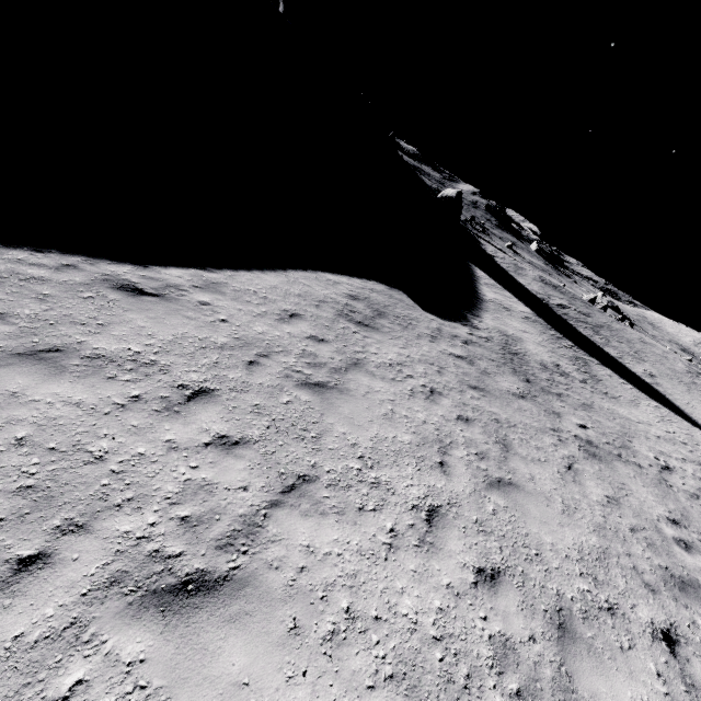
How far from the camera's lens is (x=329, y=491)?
510 centimetres

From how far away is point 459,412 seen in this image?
8852 mm

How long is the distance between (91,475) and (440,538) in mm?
4626

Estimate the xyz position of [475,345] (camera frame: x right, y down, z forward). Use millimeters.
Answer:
(5278, -207, 14750)

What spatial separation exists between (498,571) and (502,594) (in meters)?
0.34

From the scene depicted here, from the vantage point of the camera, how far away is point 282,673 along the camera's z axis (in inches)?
125

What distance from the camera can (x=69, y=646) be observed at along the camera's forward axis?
9.21 feet

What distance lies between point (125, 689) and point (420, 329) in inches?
458

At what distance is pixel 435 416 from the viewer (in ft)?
26.5

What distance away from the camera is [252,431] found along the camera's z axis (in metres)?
5.44

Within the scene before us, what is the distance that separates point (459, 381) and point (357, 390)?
14.1 ft

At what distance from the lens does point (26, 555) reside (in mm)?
3184

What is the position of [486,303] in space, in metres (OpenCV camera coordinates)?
(9.16, -3.13, 23.53)

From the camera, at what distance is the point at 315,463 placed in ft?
17.8

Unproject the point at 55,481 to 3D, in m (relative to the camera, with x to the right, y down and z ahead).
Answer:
(-3.18, 1.41, 3.78)

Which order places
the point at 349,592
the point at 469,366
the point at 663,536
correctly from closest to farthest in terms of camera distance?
1. the point at 349,592
2. the point at 663,536
3. the point at 469,366

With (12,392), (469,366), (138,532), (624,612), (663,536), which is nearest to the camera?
(138,532)

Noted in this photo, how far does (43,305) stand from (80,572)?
4.63m

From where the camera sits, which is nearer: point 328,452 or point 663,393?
point 328,452

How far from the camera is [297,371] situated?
718cm

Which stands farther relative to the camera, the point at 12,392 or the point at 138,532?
the point at 12,392

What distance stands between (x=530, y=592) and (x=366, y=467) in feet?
9.54

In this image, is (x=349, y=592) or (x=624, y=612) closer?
(x=349, y=592)
